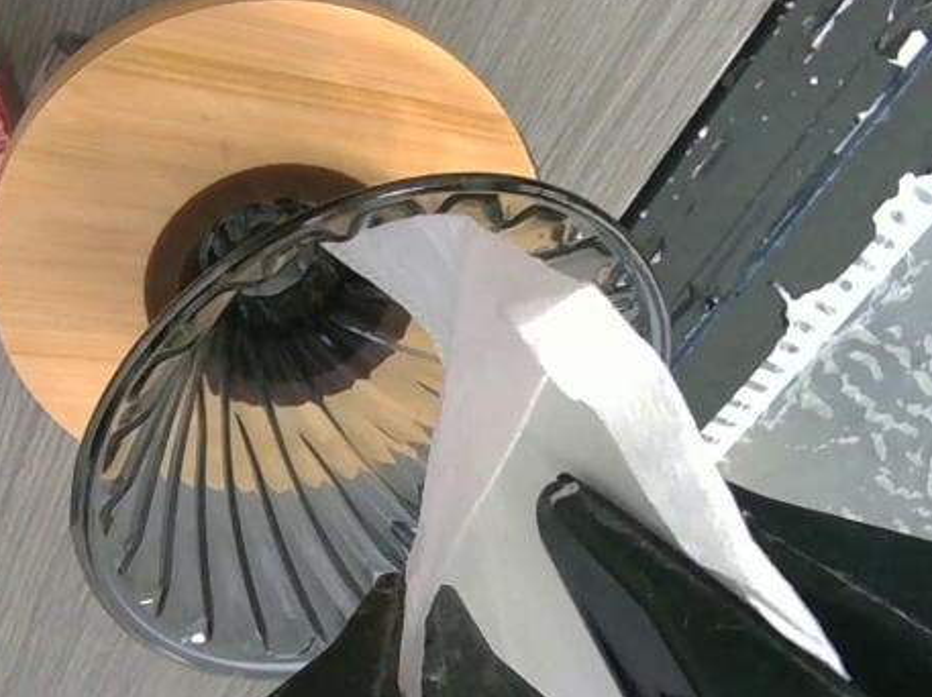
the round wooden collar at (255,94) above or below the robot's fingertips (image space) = Above
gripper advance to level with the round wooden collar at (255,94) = 78 mm
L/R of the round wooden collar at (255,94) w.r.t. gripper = Left
